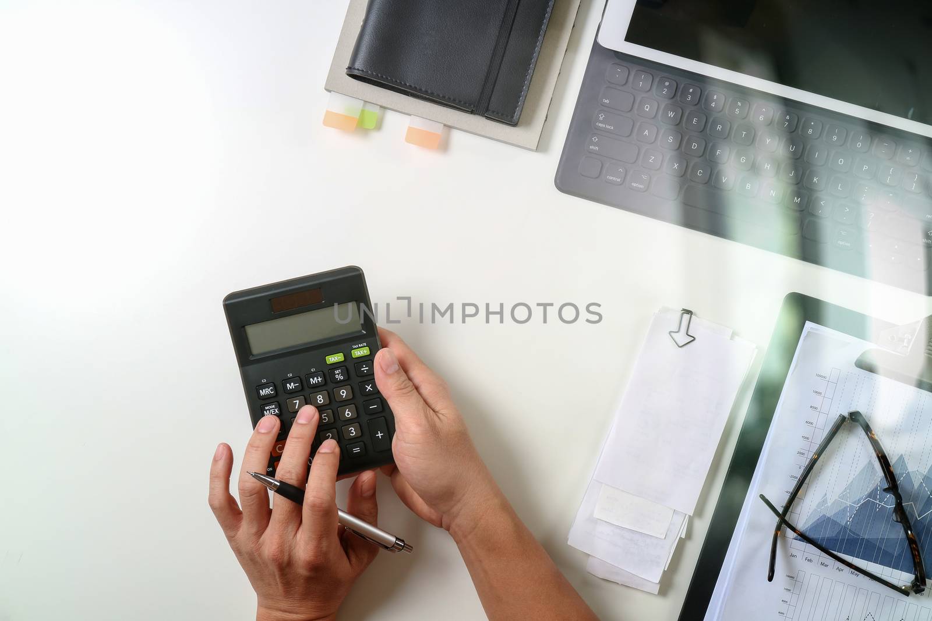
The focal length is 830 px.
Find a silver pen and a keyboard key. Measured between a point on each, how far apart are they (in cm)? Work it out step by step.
Silver pen: at (340, 517), depth ≈ 59.2 cm
Keyboard key: at (613, 148), depth ≈ 63.6 cm
Offset across the image ≈ 34.0 cm
Depth offset = 63.6 - 59.2 = 4.4 cm
Straight-line distance = √(offset across the image² + depth offset²) = √(34.0² + 4.4²) = 34.3 cm
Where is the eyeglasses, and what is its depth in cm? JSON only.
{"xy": [889, 490], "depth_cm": 60.9}
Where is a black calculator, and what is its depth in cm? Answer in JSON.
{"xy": [313, 361], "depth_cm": 61.2}
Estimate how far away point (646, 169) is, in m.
0.63
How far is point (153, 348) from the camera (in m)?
0.65
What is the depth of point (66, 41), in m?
0.66
